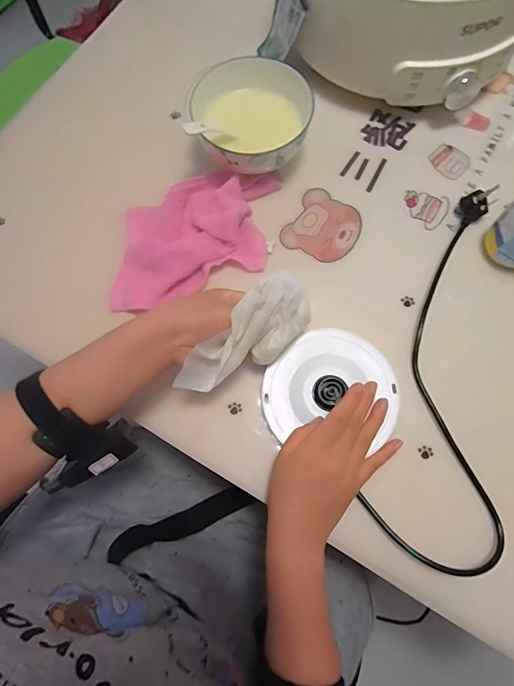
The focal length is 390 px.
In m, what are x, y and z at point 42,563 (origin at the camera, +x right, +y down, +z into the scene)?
(-0.163, 0.168, 0.294)

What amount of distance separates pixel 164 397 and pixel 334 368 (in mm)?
181

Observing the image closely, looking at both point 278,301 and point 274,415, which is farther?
point 274,415

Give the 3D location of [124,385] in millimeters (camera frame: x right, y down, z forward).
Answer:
(-112, 36, 326)

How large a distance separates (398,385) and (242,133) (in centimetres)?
34.3

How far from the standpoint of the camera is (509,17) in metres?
0.456

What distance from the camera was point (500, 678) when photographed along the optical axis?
1268 millimetres

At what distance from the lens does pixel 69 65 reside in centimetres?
55.0

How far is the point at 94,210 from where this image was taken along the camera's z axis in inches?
26.13

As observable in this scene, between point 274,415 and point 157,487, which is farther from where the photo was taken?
point 157,487

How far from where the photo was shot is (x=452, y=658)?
1.391 metres

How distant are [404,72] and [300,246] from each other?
0.231 meters

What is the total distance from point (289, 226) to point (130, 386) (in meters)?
0.271

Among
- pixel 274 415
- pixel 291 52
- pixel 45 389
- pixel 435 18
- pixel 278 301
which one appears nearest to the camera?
pixel 45 389

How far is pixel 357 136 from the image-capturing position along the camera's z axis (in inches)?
20.03

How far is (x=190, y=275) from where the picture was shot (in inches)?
17.60

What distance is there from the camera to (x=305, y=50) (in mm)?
483

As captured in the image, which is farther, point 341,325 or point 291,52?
point 291,52

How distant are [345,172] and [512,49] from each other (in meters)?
0.228

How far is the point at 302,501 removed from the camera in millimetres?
338

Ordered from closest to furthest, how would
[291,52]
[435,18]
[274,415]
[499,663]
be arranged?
[274,415], [435,18], [291,52], [499,663]

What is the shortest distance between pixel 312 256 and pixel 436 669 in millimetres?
1720

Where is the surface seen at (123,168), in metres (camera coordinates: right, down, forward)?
(-0.228, -0.297, 0.661)
